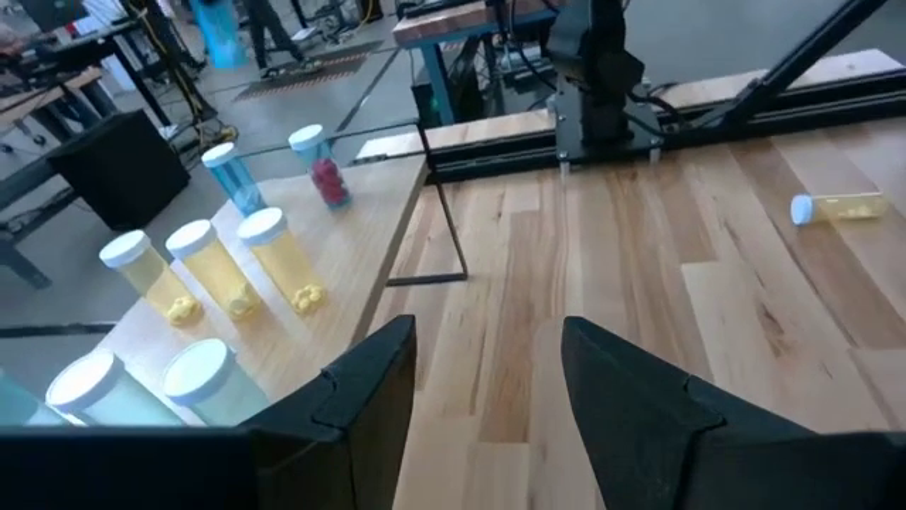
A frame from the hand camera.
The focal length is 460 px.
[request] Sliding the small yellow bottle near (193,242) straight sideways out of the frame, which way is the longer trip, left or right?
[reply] right
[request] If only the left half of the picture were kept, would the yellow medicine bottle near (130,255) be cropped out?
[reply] no
